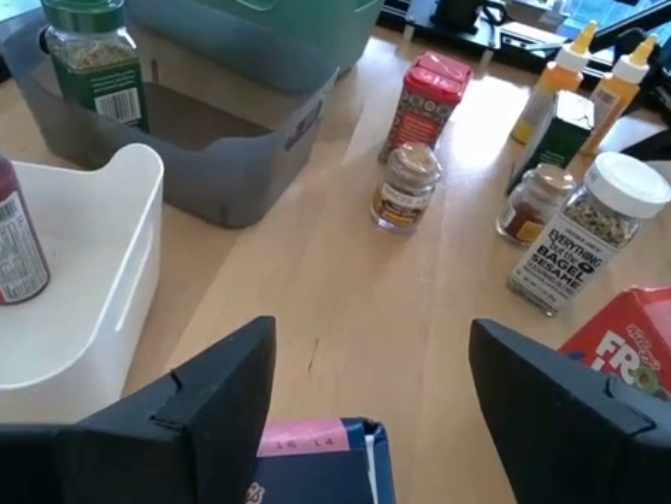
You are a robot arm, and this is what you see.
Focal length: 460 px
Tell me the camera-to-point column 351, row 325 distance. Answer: 28.8 cm
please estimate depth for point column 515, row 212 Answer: 35.9 cm
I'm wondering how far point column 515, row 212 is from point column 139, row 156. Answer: 27.1 cm
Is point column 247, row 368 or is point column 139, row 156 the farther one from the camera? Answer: Point column 139, row 156
